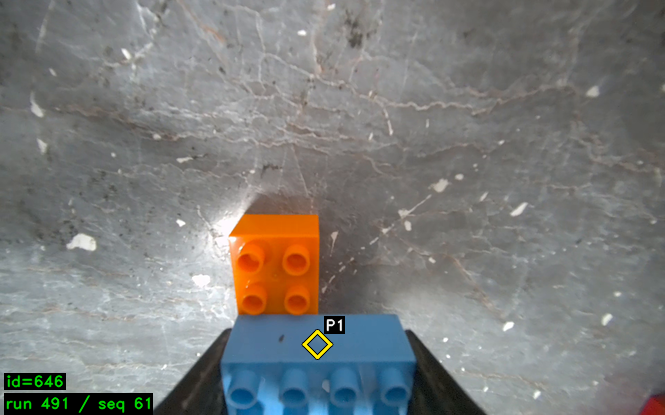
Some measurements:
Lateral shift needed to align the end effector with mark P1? It's 0.2 centimeters left.
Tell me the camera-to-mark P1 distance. Estimated at 7.6 centimeters.
